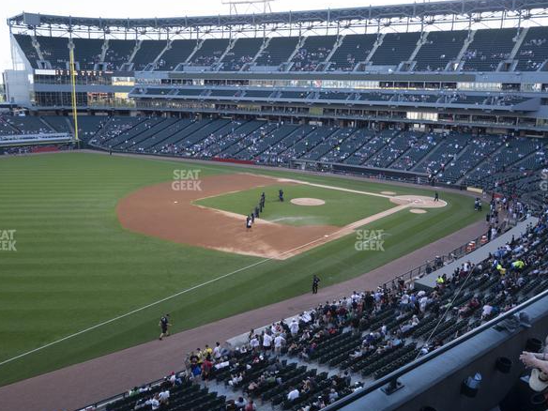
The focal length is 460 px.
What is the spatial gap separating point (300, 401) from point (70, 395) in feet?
25.8

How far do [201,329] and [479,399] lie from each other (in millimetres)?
16114

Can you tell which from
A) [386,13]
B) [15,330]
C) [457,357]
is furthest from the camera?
[386,13]

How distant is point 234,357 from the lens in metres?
16.8

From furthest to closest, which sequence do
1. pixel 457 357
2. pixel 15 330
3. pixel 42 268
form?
pixel 42 268 > pixel 15 330 > pixel 457 357

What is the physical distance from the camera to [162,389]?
14.6 metres

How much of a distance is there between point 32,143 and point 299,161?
4686 centimetres

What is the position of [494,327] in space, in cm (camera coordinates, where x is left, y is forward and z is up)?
(-255, 537, -142)

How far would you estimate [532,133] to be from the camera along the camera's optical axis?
59.1 m

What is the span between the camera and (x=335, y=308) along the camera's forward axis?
2018cm

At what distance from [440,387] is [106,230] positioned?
32.4 meters

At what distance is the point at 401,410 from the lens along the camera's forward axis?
4.20m

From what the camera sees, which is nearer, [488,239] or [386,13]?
[488,239]

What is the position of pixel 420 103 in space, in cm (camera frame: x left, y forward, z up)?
(-2068, 6484, 1434)

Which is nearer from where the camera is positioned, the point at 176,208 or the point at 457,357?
the point at 457,357

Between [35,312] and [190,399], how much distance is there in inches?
425

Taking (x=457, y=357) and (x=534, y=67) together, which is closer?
(x=457, y=357)

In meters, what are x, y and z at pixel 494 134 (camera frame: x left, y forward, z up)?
(-29.72, 61.87, 9.53)

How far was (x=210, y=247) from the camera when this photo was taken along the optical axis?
102 ft

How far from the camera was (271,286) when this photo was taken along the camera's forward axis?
979 inches

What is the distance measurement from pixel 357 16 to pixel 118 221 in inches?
2328

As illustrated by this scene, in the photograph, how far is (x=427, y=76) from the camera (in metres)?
66.3

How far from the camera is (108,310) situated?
21520 millimetres
